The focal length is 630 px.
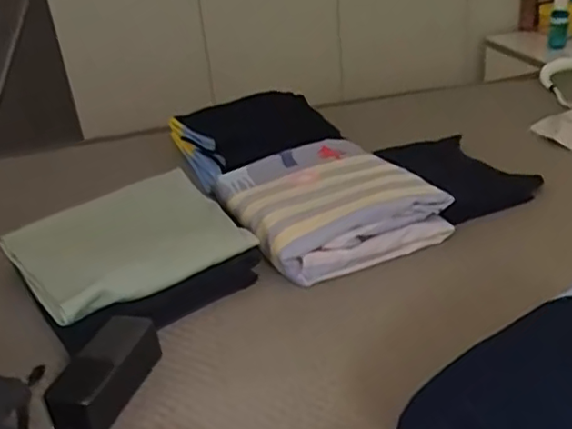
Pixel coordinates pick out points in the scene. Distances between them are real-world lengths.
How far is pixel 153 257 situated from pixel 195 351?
0.400 ft

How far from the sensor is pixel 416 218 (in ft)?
2.69

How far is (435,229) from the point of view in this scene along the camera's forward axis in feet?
2.73

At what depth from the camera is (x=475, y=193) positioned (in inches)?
36.58

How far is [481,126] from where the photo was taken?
145.8cm

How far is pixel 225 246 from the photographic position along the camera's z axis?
775 mm

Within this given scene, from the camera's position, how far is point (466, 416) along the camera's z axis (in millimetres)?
493

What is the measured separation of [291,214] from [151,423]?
0.34 meters

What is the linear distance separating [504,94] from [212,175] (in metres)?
0.81

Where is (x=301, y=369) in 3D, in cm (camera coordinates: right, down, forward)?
(1.6, 16.1, 65.2)

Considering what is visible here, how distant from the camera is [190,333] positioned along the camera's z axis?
0.72 metres

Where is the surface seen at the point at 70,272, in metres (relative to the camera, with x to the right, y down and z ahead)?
(-0.288, 0.077, 0.838)

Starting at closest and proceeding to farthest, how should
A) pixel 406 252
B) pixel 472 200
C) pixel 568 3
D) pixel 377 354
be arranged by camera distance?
pixel 377 354 → pixel 406 252 → pixel 472 200 → pixel 568 3

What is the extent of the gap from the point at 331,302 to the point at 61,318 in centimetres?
31.0

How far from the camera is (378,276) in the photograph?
80.0 centimetres

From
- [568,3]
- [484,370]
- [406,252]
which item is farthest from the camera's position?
[568,3]

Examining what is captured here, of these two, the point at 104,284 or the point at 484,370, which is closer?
the point at 484,370

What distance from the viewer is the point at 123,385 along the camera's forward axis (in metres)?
0.62

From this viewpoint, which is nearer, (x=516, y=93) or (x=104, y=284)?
(x=104, y=284)

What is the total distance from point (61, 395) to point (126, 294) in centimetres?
16.0

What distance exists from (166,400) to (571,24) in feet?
5.29

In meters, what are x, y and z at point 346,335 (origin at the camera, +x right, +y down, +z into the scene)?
(0.069, 0.137, 0.705)
